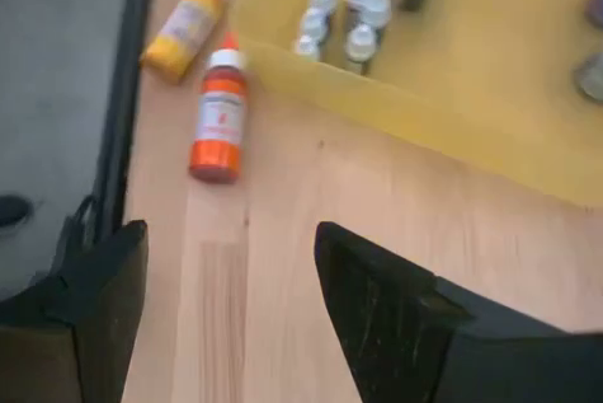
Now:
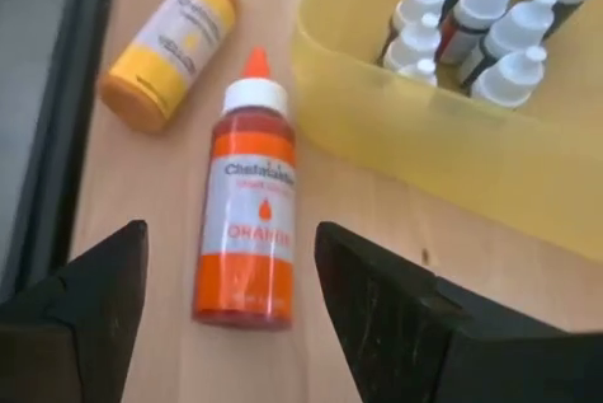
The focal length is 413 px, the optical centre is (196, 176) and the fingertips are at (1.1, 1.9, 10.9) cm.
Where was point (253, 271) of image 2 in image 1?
[217, 147]
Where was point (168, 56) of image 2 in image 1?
[180, 40]
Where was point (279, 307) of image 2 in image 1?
[230, 165]
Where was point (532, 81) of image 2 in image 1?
[368, 43]
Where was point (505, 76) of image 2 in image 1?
[354, 41]
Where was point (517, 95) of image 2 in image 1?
[363, 51]
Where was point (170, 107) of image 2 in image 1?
[182, 68]
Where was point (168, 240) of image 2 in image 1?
[183, 141]
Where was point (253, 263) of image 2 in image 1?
[217, 144]
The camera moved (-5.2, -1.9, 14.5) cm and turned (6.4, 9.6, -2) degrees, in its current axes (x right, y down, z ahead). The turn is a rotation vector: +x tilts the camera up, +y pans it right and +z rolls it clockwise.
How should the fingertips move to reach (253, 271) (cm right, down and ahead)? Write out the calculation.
Same point in image 1: (217, 147)
Lens distortion: small
With the camera's turn undone = (217, 147) rotated by (-6.4, -9.6, 2) degrees = (148, 193)
Parallax in x = 148 − 253 = -105 px
Pixels from centre = 148 − 196 = -48 px
Depth = (focal length × move right − pixels from centre × move ahead) ÷ parallax = (413 × (-5.2) − (-48) × 14.5) ÷ (-105) = (-2147.6 − (-696)) ÷ (-105) = -1451.6 ÷ (-105) = 13.8 cm
Right of the camera = (x − centre x) × depth ÷ focal length = (253 − 196) × 13.8 ÷ 413 = 1.9 cm
Down from the camera = (y − centre y) × depth ÷ focal length = (271 − 176) × 13.8 ÷ 413 = 3.2 cm
Offset = (right, down, depth) − fingertips = (1.9, 3.2, 13.8) − (1.1, 1.9, 10.9) = (0.8, 1.3, 2.9) cm
Is that point where the fingertips would close? no
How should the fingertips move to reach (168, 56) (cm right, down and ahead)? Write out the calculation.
Same point in image 1: (180, 40)
Lens distortion: small
With the camera's turn undone = (180, 40) rotated by (-6.4, -9.6, 2) degrees = (115, 86)
Parallax in x = 115 − 168 = -53 px
Pixels from centre = 115 − 196 = -81 px
Depth = (focal length × move right − pixels from centre × move ahead) ÷ parallax = (413 × (-5.2) − (-81) × 14.5) ÷ (-53) = (-2147.6 − (-1174.5)) ÷ (-53) = -973.1 ÷ (-53) = 18.4 cm
Right of the camera = (x − centre x) × depth ÷ focal length = (168 − 196) × 18.4 ÷ 413 = -1.2 cm
Down from the camera = (y − centre y) × depth ÷ focal length = (56 − 176) × 18.4 ÷ 413 = -5.3 cm
Offset = (right, down, depth) − fingertips = (-1.2, -5.3, 18.4) − (1.1, 1.9, 10.9) = (-2.3, -7.2, 7.5) cm
Is that point where the fingertips would close? no
